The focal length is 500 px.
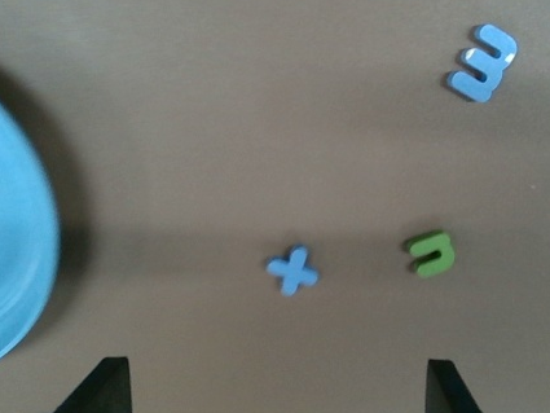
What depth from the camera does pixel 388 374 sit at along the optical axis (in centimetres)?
32.0

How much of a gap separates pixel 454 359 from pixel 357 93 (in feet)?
0.592

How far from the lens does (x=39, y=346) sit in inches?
12.43

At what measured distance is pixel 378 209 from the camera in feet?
0.945

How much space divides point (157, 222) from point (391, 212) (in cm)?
13.5

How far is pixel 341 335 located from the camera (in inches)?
12.29

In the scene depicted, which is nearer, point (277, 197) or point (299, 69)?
point (299, 69)

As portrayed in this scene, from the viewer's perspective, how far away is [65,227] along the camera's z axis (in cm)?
29.3

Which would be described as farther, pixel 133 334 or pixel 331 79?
pixel 133 334

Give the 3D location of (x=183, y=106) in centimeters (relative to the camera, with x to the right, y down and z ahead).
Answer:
(-4.9, -5.4, 27.3)

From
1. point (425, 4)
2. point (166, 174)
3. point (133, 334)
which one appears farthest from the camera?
point (133, 334)

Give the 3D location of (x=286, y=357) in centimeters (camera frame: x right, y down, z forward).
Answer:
(0.8, 9.5, 31.7)

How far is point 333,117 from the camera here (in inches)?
10.75

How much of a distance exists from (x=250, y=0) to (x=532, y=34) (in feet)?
0.497

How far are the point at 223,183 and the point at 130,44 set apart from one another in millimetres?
87

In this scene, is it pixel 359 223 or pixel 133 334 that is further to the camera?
pixel 133 334

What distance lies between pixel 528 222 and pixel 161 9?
0.238m

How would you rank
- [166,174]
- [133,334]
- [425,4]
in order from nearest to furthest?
1. [425,4]
2. [166,174]
3. [133,334]

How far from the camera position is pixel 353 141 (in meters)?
0.277

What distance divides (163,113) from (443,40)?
0.155 meters

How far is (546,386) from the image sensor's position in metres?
0.321

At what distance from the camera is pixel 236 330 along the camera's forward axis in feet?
1.022

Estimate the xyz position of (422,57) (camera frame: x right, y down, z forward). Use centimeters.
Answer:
(7.9, -8.0, 26.3)
